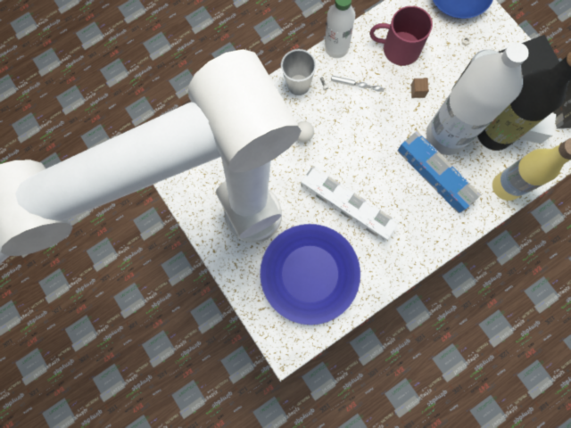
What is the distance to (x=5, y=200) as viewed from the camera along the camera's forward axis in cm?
54.8

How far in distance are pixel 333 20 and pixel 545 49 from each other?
0.418 m

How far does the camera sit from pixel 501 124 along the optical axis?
0.835 m

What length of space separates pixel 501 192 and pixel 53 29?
1818mm

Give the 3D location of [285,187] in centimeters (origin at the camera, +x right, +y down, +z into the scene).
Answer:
(0.1, -5.4, 92.8)

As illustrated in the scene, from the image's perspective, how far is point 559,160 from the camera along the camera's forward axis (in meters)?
0.713

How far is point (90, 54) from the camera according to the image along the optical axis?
5.991ft

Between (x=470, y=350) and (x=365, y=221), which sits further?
(x=470, y=350)

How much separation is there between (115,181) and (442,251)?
0.638m

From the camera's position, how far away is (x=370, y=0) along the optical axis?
183.1 centimetres

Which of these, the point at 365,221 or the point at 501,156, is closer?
the point at 365,221

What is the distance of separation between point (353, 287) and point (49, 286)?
4.138ft

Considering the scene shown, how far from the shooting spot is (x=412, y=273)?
885 mm

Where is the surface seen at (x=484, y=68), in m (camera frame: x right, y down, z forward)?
(0.297, -0.219, 0.682)

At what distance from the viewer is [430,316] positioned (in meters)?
1.578

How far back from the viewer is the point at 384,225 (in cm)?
86.7

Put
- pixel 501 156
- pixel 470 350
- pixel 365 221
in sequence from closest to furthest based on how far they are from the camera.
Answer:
pixel 365 221 → pixel 501 156 → pixel 470 350

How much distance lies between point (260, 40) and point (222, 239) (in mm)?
1168

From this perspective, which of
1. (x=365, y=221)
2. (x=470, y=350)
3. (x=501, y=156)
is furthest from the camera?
(x=470, y=350)

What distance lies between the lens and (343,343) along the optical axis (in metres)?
1.570

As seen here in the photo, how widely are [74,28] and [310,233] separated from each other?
154.4cm

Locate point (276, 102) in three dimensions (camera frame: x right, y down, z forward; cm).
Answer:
(-0.9, -11.0, 44.9)
